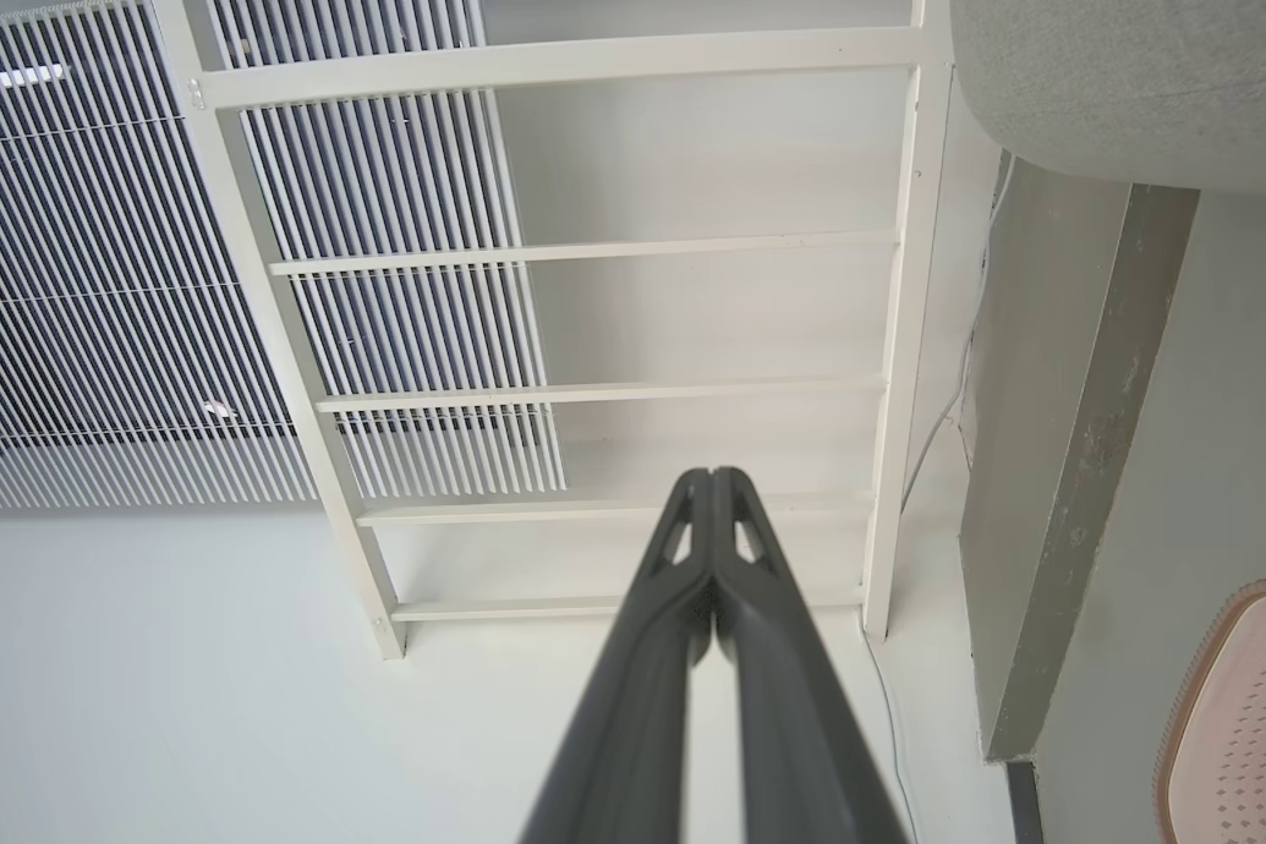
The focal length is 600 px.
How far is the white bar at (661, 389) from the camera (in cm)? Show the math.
Actual size ≈ 80.0 cm
Endpoints: (316, 404), (883, 380)
Size in pixels = √((883 − 316)² + (404 − 380)²) = 568 px
Distance from the camera = focal length × actual size ÷ size in pixels = 600 × 80.0 ÷ 568 = 84.5 cm
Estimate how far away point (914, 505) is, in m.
1.070
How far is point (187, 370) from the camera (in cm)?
99.8
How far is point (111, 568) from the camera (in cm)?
109.5
